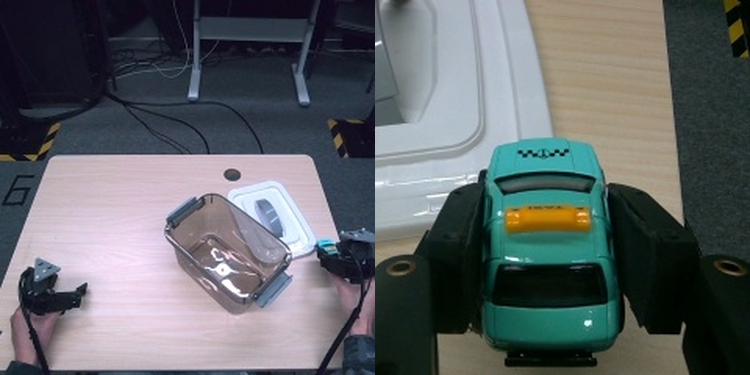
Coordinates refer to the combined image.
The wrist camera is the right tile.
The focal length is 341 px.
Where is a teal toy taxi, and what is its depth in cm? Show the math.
Position in the image: (546, 252)
Edges: (483, 245), (613, 245)
Span in the image = 613 - 483 = 130 px
Actual span ≈ 3.3 cm
Distance from the camera = focal length * actual span / span in the image = 341 * 3.3 / 130 = 8.7 cm
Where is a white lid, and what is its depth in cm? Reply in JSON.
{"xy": [380, 132], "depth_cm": 17.6}
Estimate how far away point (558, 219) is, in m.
0.082
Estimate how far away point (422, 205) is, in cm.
15.5
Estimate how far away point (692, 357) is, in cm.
6.7
